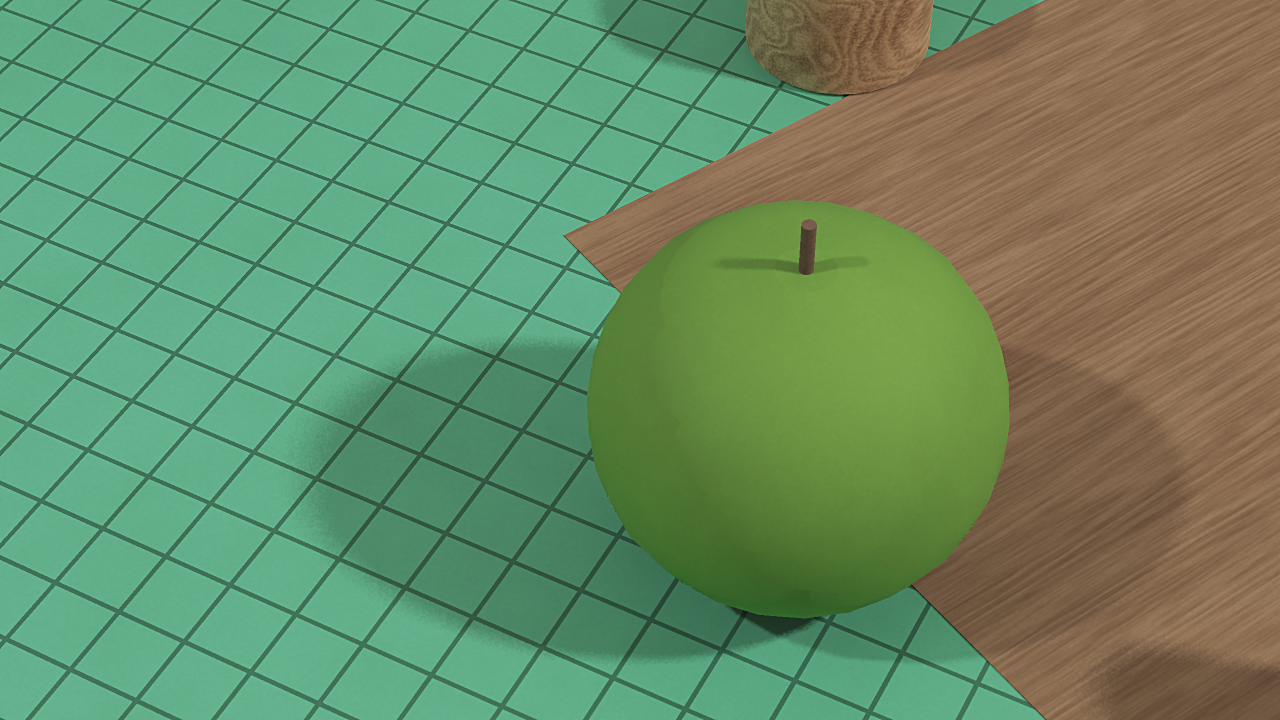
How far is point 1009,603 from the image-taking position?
419mm

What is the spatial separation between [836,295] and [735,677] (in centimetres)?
7.4

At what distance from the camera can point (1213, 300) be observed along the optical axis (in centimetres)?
47.1

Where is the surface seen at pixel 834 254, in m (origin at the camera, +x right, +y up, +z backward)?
(0.032, 0.017, -0.385)

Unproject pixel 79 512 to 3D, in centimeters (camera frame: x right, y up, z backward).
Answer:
(-10.4, -2.8, -43.5)

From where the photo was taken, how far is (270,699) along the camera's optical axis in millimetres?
406

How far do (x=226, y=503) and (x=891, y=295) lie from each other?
0.136m

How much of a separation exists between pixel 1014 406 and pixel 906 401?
0.272 ft

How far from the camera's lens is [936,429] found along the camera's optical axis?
37.7cm

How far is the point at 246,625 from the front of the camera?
0.417m

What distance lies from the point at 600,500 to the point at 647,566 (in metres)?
0.018

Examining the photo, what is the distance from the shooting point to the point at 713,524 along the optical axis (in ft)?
1.244

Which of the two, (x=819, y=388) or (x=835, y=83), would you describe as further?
(x=835, y=83)

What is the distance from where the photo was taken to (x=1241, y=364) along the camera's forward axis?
459 millimetres

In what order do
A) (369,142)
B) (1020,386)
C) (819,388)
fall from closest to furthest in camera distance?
(819,388), (1020,386), (369,142)

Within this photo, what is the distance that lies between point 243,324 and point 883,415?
15.3 centimetres

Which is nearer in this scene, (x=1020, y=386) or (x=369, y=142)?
(x=1020, y=386)

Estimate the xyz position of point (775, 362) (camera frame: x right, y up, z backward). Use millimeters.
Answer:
(22, 0, -373)

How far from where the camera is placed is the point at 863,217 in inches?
15.65

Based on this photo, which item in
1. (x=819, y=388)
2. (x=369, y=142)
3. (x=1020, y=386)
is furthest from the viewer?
(x=369, y=142)

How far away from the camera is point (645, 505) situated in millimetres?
387

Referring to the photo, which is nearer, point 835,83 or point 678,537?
point 678,537

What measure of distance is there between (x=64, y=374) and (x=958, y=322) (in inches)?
7.12
